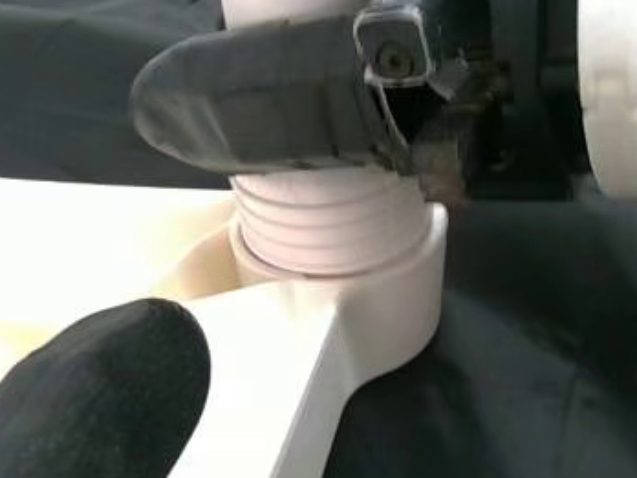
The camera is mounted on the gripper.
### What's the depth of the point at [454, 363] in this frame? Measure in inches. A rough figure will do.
~8 in.

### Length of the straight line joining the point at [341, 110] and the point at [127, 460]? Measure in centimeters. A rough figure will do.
~8 cm.

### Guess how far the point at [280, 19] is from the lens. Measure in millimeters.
~147 mm.

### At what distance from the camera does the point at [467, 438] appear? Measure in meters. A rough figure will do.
~0.19 m.

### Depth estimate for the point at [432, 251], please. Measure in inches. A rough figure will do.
~8 in.

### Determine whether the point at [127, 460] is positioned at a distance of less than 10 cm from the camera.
Yes.

